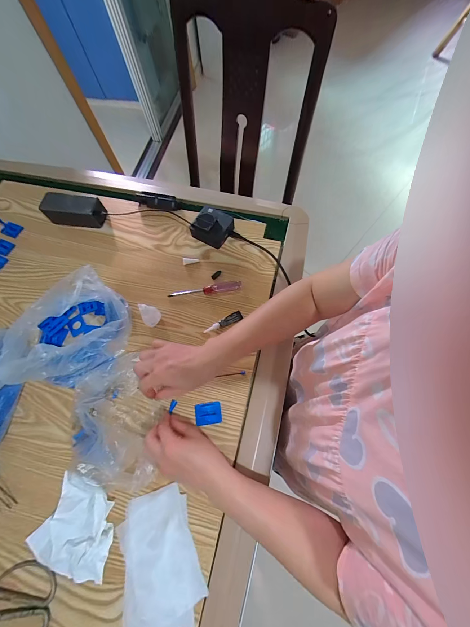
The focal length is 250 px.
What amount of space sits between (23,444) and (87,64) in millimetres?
2369

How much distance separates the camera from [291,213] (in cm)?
60.2

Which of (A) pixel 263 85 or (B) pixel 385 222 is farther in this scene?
(B) pixel 385 222

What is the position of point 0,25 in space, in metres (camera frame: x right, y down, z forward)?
(-0.717, -0.880, 0.778)

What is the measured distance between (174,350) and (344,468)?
0.263 m

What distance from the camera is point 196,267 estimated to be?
555 mm

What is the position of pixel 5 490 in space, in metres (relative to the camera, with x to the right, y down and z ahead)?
(-0.372, 0.288, 0.414)

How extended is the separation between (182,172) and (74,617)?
1.910m

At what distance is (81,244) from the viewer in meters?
0.589

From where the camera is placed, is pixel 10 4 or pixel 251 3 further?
pixel 10 4

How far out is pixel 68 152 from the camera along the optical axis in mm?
1139

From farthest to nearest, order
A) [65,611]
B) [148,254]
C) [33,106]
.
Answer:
[33,106]
[148,254]
[65,611]

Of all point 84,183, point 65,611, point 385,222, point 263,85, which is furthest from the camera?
point 385,222

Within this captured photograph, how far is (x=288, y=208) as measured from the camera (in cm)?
60.7

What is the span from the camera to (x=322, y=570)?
299 mm

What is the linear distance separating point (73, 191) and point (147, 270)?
0.316 m

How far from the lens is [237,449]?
42.6cm

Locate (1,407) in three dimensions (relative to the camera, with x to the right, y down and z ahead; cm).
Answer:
(-40.2, 16.2, 43.7)

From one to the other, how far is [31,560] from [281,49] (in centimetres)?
158.4

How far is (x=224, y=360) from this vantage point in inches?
15.22

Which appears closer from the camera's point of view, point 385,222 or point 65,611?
point 65,611

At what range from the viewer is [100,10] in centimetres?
140.4

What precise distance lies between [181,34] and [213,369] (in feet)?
2.867
